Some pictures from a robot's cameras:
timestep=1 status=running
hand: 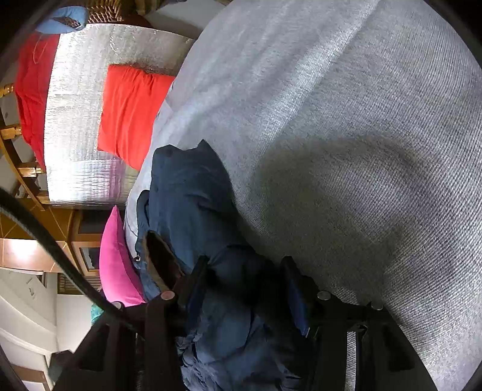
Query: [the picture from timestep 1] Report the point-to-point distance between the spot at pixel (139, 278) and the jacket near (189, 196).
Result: 63.8 centimeters
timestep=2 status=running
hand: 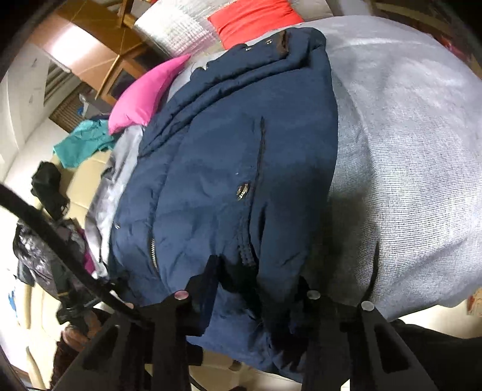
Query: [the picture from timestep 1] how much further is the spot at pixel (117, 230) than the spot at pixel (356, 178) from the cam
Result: 50.9 centimeters
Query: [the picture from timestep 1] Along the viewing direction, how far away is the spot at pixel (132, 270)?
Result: 58.4 centimeters
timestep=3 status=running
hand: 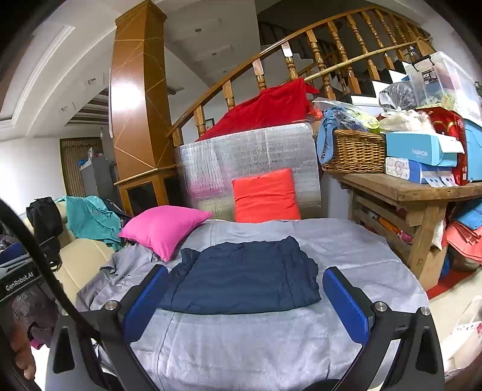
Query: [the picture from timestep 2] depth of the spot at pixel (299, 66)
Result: 17.4 centimeters
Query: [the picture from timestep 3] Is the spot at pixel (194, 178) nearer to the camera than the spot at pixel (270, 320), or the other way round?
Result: the spot at pixel (270, 320)
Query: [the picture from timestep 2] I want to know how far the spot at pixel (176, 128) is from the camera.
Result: 29.7 centimeters
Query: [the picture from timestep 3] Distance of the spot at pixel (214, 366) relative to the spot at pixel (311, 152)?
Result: 121.4 centimeters
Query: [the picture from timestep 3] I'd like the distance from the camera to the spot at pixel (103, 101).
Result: 254.3 centimeters
